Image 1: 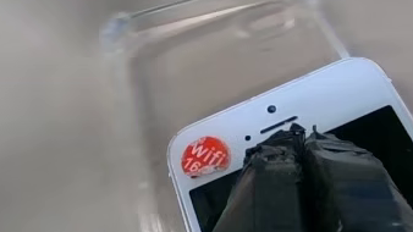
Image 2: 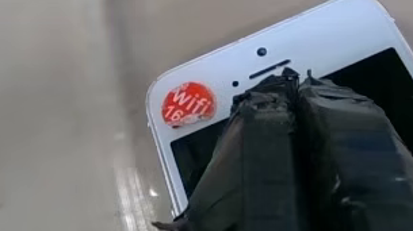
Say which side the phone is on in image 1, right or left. right
